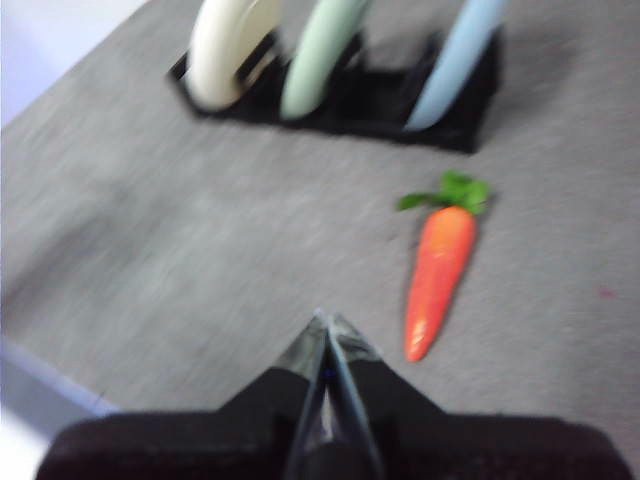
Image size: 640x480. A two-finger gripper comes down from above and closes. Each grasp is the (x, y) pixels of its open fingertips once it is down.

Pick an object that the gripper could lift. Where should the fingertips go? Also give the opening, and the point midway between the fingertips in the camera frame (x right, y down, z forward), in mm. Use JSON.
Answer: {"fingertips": [[404, 277], [465, 295]], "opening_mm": 55, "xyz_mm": [92, 41, 394]}

